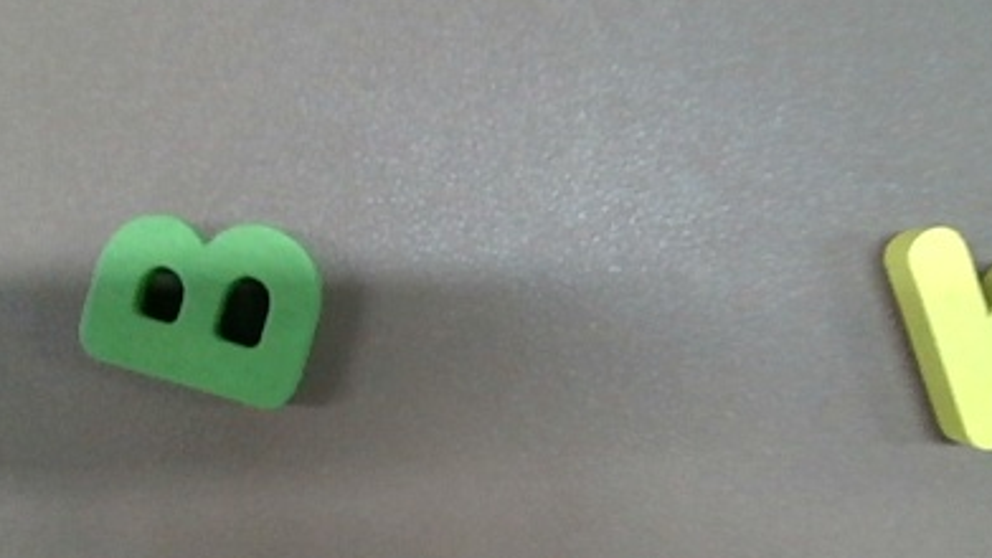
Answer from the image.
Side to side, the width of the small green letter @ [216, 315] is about 31 mm.
